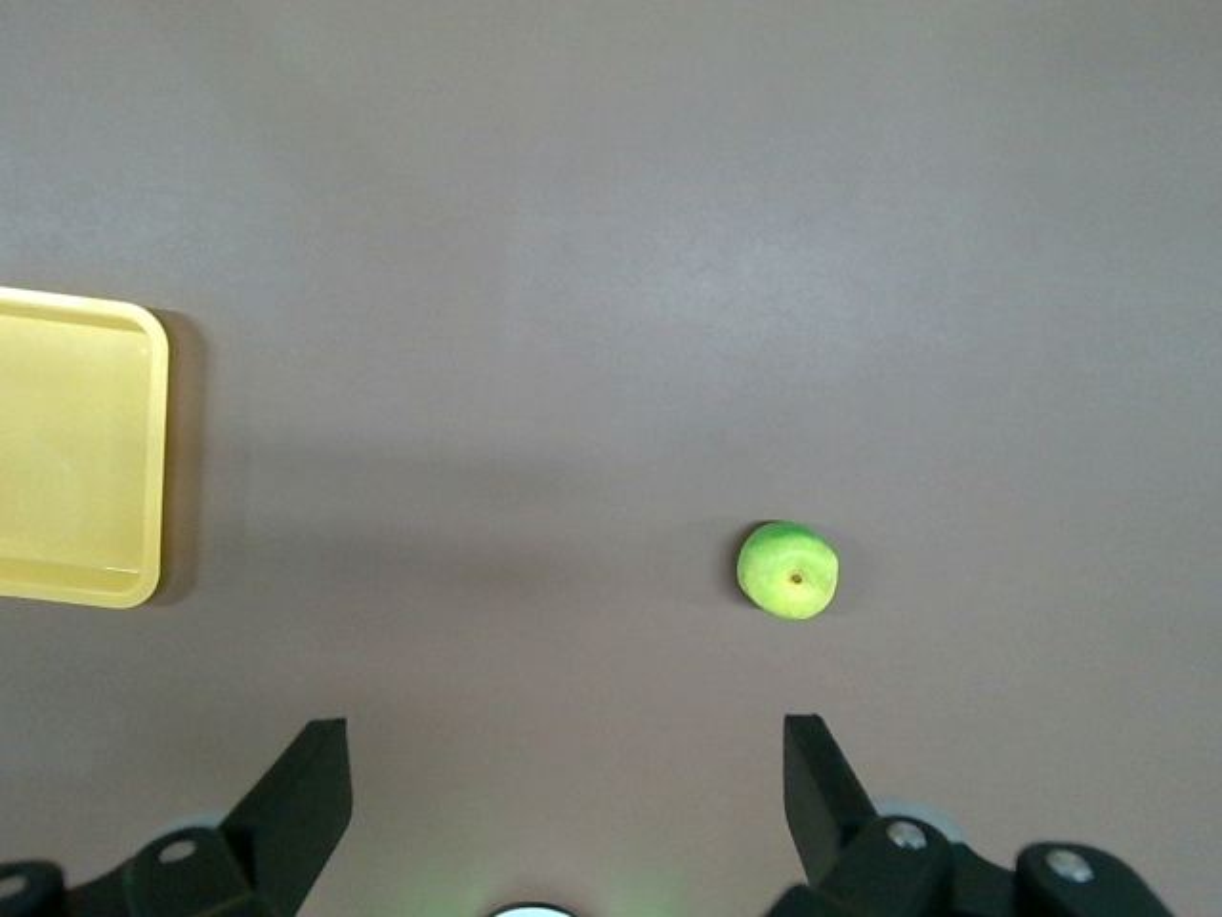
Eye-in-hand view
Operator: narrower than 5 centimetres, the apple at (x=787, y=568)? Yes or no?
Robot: No
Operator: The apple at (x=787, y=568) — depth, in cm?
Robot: 59.8 centimetres
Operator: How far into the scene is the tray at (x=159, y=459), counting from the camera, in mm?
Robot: 616 millimetres
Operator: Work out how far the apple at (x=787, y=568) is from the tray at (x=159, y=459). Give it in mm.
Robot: 530 millimetres
